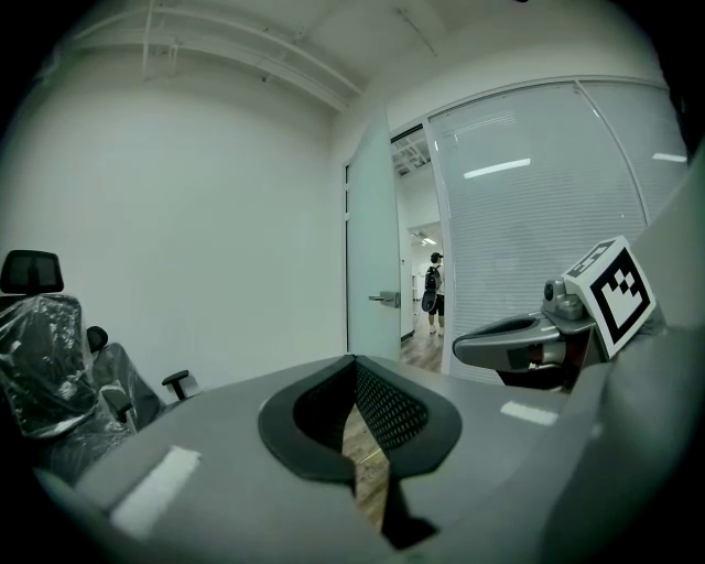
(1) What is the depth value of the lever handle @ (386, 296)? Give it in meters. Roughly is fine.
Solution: 0.79m
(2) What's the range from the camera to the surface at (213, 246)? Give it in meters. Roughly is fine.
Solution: 0.92m
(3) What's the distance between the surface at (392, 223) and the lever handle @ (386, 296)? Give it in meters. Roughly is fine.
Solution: 0.35m
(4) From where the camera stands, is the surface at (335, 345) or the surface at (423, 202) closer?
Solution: the surface at (335, 345)
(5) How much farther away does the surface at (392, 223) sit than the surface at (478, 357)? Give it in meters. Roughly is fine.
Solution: 0.60m
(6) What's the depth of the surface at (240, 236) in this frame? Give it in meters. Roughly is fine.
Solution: 1.05m
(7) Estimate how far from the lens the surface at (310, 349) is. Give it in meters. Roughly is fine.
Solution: 1.38m
